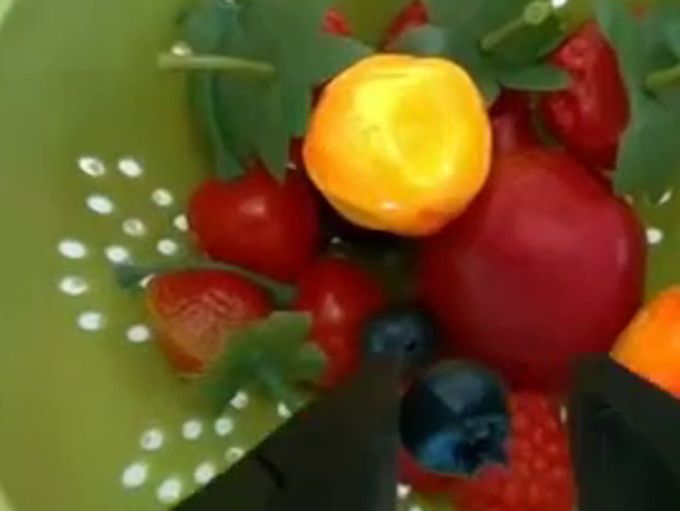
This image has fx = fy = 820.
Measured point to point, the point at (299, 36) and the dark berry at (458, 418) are 7.2 centimetres apart.
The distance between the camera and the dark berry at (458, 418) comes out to 11.9 centimetres.
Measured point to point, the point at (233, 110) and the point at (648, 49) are 7.6 centimetres apart.
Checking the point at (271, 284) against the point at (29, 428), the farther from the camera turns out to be the point at (271, 284).
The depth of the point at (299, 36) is 14.6 centimetres.
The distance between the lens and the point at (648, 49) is 14.5 centimetres.
